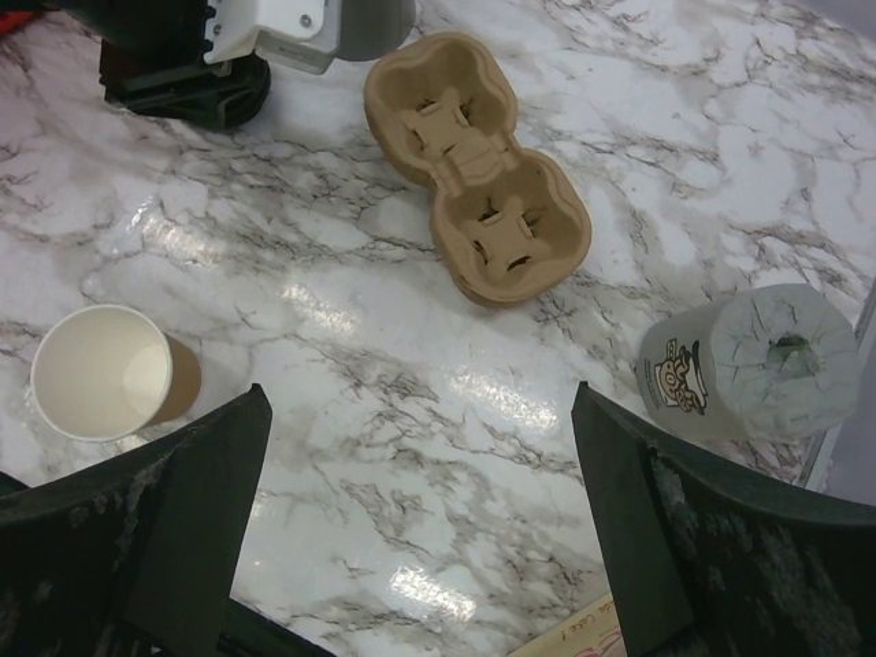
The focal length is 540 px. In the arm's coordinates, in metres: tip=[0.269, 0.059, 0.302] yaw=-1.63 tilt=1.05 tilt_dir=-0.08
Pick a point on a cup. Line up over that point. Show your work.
Cup: pixel (111, 377)
Going straight down, the gripper lands at: (417, 420)
Offset right in the picture ≈ -0.244 m
Offset up in the picture ≈ 0.035 m
Picture right, in the arm's axes = (cos(yaw), sin(yaw)) = (cos(-1.63), sin(-1.63)) = (-0.059, -0.998)
Picture up, in the arm's axes = (-sin(yaw), cos(yaw)) = (0.998, -0.059)
Move = offset right * picture right + offset up * picture up = -0.244 * (-0.059, -0.998) + 0.035 * (0.998, -0.059) = (0.049, 0.241) m
Target = tip + move = (0.269, 0.059) + (0.049, 0.241) = (0.318, 0.300) m
Length of the move = sqrt(0.049^2 + 0.241^2) = 0.246 m
Lined up to begin with (within 0.02 m)? 0.246 >= 0.02, so no
